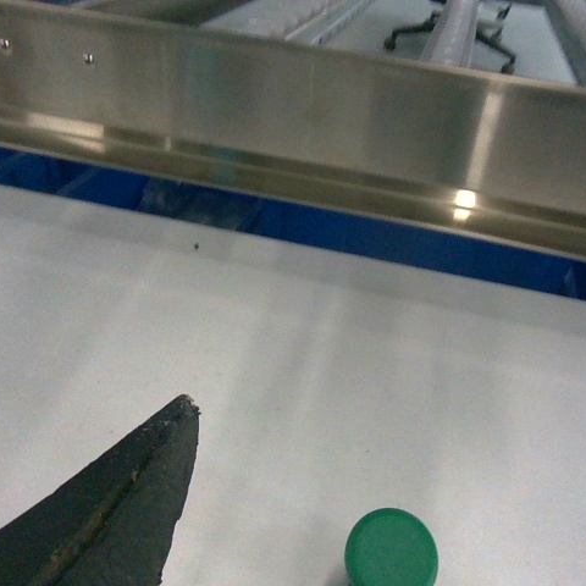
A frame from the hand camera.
What forward distance along the gripper's axis separates the fingertips from the green cap at pixel x=391, y=547 in millimeters? Digits only. 41
on the wrist cam picture how far up or down is the green cap at pixel x=391, y=547 from where the fingers aim
(Unit: millimeters) Digits only. Positive means up. -108
